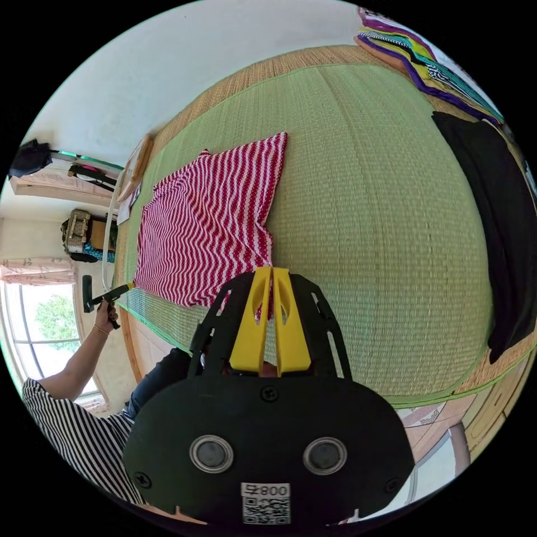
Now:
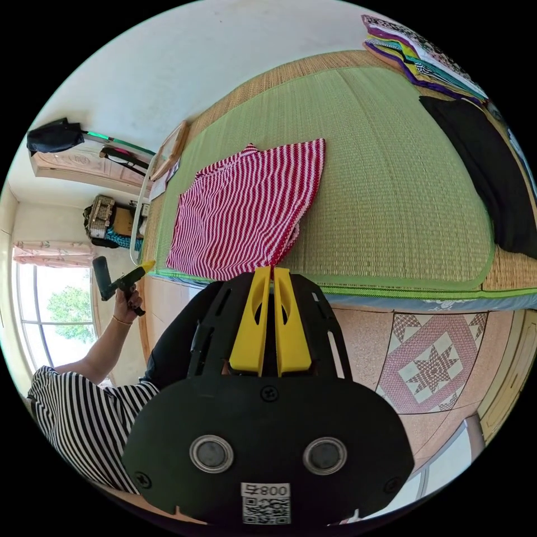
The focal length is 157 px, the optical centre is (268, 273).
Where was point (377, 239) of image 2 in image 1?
[356, 279]
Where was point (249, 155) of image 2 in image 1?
[203, 161]
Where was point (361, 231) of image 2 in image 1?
[334, 267]
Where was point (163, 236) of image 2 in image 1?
[130, 255]
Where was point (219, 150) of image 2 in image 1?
[178, 158]
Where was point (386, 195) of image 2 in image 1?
[371, 214]
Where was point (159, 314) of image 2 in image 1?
[143, 326]
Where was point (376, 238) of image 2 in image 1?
[355, 278]
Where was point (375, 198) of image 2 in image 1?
[355, 218]
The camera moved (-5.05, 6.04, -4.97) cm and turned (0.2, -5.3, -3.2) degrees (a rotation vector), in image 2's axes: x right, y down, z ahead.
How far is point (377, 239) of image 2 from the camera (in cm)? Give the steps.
Match in image 1: (356, 279)
Lens distortion: too large to triangulate
Depth ≈ 19.1 cm
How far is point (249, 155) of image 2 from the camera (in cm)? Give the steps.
Match in image 1: (203, 161)
Lens distortion: too large to triangulate
Depth ≈ 31.4 cm
